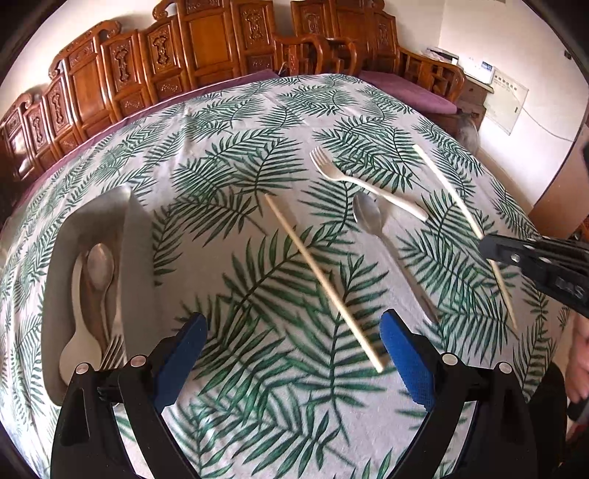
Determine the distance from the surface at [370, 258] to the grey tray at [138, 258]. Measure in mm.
My estimate is 204 millimeters.
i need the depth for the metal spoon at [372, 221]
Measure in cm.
Somewhere near 21.1 centimeters.
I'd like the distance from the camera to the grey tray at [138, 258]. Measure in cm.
16.1 centimeters from the camera.
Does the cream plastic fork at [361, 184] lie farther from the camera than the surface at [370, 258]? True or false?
true
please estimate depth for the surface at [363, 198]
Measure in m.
That's 0.214 meters.
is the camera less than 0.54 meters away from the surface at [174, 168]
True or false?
true
